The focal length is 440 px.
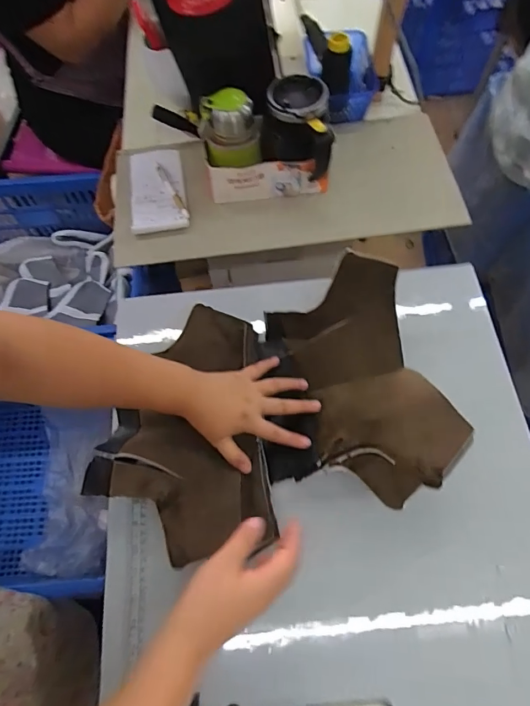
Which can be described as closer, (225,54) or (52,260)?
(225,54)

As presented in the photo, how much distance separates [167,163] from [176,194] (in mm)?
68

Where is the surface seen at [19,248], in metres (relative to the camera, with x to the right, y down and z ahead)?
(-0.620, -0.265, 1.100)

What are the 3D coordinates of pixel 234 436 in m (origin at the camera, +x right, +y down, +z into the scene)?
(-0.036, 0.100, 0.519)

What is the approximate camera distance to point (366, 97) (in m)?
0.720

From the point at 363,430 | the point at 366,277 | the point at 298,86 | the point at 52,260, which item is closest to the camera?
the point at 363,430

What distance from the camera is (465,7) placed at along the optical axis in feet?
5.890

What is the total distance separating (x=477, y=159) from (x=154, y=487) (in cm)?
107.5

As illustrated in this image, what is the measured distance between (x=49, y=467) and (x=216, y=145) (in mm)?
739

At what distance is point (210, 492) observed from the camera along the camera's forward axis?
500 mm

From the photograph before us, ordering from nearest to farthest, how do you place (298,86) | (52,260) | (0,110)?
1. (298,86)
2. (52,260)
3. (0,110)

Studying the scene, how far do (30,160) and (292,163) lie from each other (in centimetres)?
83.3

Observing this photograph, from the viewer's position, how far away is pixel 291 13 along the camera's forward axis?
32.41 inches

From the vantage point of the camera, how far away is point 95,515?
838mm

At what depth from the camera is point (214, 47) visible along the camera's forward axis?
577mm

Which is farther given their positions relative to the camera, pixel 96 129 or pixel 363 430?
pixel 96 129

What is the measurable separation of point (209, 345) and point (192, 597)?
30.8cm

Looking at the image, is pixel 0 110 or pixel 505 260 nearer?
pixel 505 260

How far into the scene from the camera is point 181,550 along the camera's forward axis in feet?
1.467

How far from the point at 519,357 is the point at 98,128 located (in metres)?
1.093

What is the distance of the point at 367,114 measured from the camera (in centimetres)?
79.9

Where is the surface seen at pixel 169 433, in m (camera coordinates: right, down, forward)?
(-0.117, 0.098, 0.536)

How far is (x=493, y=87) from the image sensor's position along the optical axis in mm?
1071
